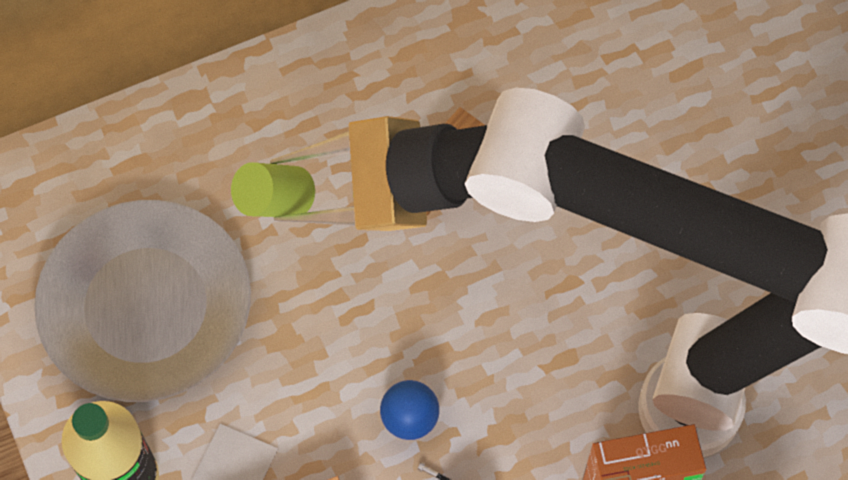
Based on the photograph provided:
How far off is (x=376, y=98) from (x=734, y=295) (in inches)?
16.45

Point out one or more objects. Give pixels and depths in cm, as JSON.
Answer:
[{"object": "ball", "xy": [409, 410], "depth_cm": 169.6}, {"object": "bottle", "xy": [107, 444], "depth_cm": 158.2}]

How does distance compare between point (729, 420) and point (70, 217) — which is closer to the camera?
point (729, 420)

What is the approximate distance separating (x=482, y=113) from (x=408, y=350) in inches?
10.58

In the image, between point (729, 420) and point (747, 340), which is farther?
point (729, 420)

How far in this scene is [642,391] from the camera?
1726 mm

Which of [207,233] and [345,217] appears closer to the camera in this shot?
[345,217]

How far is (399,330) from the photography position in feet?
5.86

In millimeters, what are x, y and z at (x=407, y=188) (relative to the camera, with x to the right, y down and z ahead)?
(-14, -43, 1502)

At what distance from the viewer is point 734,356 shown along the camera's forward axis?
1.52 meters

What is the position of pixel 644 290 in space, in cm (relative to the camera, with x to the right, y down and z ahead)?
(21.8, 5.0, 179.9)

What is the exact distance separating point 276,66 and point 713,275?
0.50 m

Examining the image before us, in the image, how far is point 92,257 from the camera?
1807 mm

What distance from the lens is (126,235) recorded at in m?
1.81

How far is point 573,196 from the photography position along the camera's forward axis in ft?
4.71

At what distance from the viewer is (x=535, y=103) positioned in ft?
4.77

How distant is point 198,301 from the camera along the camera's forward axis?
1794mm

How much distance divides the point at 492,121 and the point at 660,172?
14.4cm
